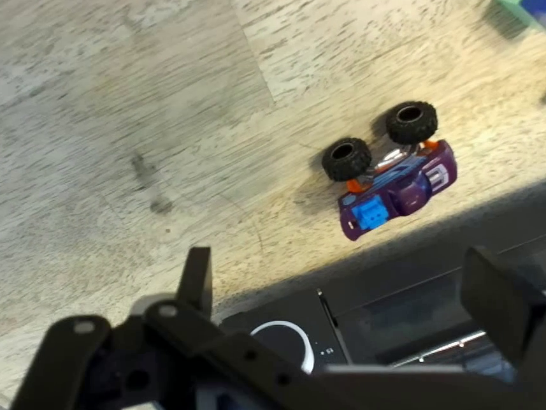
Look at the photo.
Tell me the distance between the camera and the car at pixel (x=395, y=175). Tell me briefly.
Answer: Somewhere near 256 millimetres.
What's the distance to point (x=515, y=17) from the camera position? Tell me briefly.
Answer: 258 millimetres or so.
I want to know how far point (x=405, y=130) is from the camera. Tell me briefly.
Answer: The camera is 258 millimetres from point (x=405, y=130).
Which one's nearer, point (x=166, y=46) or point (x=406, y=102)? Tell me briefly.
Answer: I'd say point (x=166, y=46).
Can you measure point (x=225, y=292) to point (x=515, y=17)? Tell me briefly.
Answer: They're about 242 millimetres apart.
